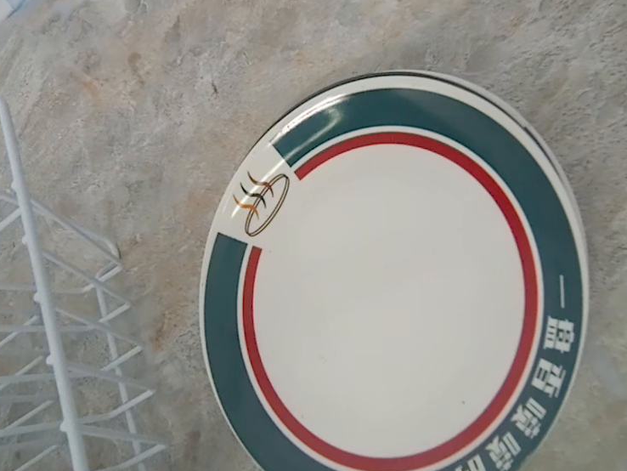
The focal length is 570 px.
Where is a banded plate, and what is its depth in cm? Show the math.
Position in the image: (392, 292)
Opposite edges: (203, 269), (586, 324)
Apparent span = √((586 - 203)² + (324 - 269)²) = 387 px
Physical span ≈ 18.0 cm
Distance = focal length × physical span / apparent span = 570 × 18.0 / 387 = 26.5 cm
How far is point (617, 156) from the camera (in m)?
0.24
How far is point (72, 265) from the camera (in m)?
0.38
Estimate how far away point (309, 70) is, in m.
0.33
